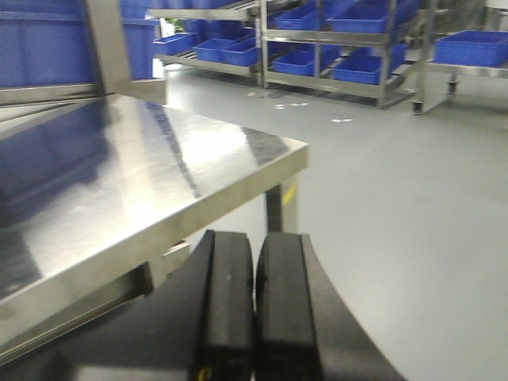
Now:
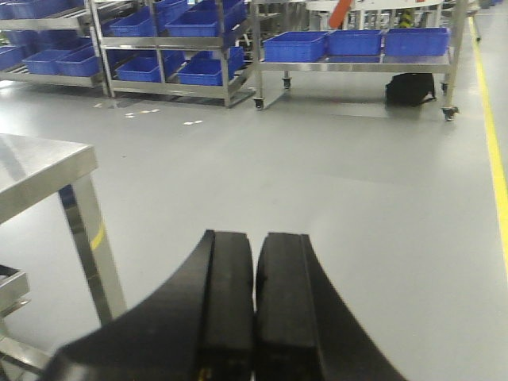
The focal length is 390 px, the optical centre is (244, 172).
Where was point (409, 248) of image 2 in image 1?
[461, 253]
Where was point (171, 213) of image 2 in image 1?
hidden
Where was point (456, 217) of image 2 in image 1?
out of view
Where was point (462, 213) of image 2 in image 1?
out of view
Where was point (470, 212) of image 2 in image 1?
out of view
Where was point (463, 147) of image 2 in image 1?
out of view
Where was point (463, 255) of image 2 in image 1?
out of view
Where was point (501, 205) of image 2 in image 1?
out of view
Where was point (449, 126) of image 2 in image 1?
out of view
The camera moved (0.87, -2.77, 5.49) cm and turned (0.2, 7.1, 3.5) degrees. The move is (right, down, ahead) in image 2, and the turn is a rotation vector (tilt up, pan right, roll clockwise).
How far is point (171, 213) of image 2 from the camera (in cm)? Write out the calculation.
In image 1: hidden, so can't triangulate
Estimated depth ≈ 186.4 cm
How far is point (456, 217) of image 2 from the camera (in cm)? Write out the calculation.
In image 1: out of view, so can't triangulate
Estimated depth ≈ 167.3 cm
